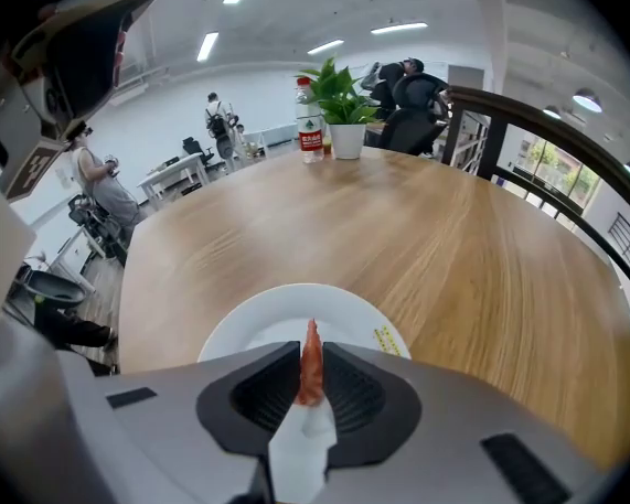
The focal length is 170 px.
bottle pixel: (309, 122)
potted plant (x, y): (346, 119)
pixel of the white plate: (252, 324)
